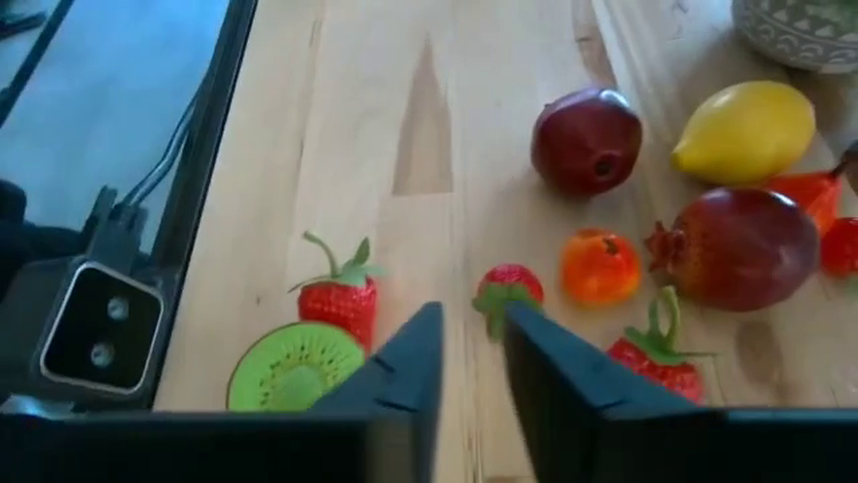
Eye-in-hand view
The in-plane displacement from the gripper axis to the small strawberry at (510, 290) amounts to 1.8 centimeters to the right and 2.0 centimeters down.
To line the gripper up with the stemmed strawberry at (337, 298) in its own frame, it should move 4.9 centimeters to the left and 2.3 centimeters down.
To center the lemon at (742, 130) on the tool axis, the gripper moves 11.1 centimeters to the right and 3.7 centimeters up.
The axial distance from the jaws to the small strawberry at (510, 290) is 5.4 centimeters.
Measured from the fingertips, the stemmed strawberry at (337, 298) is 7.4 centimeters away.
